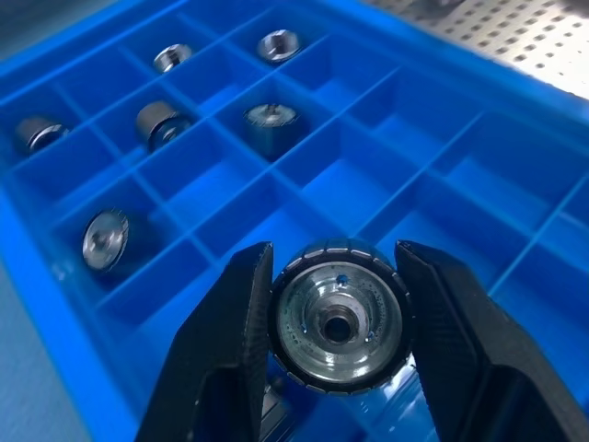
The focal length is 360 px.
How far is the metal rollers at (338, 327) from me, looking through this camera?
The metal rollers at (338, 327) sits about 9.2 centimeters away.
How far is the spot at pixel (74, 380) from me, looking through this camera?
The spot at pixel (74, 380) sits about 11.8 centimeters away.
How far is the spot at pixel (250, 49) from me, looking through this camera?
The spot at pixel (250, 49) sits about 26.5 centimeters away.
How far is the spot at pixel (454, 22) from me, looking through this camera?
The spot at pixel (454, 22) sits about 29.7 centimeters away.
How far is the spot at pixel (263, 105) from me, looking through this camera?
The spot at pixel (263, 105) sits about 22.4 centimeters away.
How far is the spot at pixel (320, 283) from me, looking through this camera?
The spot at pixel (320, 283) sits about 9.4 centimeters away.
